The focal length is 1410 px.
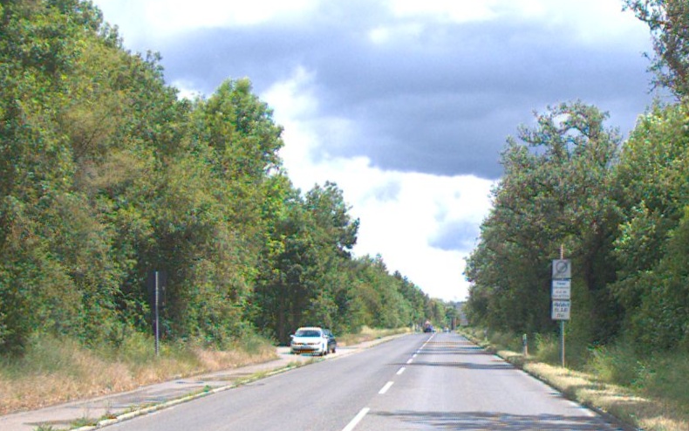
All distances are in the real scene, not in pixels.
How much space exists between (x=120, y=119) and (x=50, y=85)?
885 cm

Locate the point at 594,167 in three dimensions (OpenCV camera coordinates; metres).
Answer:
(9.14, -1.69, 51.28)

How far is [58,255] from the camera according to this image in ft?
107

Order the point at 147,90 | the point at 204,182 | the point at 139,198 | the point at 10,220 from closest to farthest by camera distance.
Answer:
the point at 10,220, the point at 139,198, the point at 147,90, the point at 204,182

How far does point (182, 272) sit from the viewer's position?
1994 inches

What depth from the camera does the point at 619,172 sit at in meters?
51.2

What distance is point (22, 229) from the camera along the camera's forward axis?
3065 centimetres

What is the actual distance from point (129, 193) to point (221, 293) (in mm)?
16887

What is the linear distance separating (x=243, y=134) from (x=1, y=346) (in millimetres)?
32242

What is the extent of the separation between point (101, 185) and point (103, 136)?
1.24 m

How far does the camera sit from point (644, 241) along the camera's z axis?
47675mm

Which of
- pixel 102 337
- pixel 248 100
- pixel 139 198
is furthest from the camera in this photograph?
pixel 248 100

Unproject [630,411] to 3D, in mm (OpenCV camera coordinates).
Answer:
(4463, 2918, 21638)

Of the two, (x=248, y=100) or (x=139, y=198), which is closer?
(x=139, y=198)

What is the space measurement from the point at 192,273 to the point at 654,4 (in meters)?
29.5

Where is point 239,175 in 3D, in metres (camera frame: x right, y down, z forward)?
(-4.44, -1.59, 61.34)

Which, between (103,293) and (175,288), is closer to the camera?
(103,293)

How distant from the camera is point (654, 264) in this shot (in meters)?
47.3

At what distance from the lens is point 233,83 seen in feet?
215

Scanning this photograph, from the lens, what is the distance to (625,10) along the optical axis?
2499cm

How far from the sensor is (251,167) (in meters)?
62.4

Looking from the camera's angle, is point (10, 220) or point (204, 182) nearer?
point (10, 220)

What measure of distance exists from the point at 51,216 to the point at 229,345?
26.9 m
